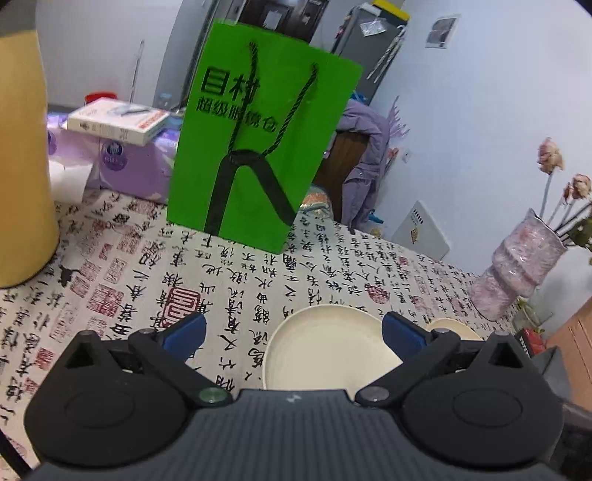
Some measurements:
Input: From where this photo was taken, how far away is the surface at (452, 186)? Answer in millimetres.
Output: It's roughly 1222 mm from the lens.
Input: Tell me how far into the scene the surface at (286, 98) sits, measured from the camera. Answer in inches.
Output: Somewhere near 10.7 in.
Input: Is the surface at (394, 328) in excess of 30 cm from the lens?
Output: nope
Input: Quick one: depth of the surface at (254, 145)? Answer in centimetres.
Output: It's 30.5 cm away.
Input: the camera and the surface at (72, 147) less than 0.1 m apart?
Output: nope
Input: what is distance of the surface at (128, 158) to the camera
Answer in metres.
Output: The surface at (128, 158) sits about 0.324 m away.
